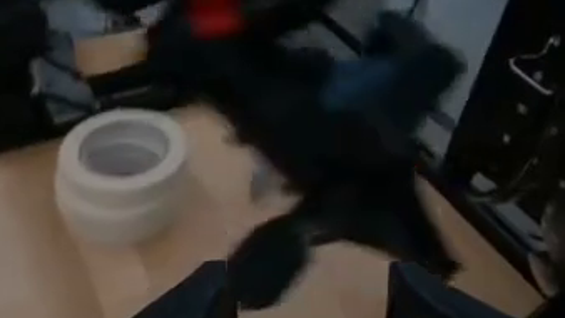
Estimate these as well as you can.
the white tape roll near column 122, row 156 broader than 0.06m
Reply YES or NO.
YES
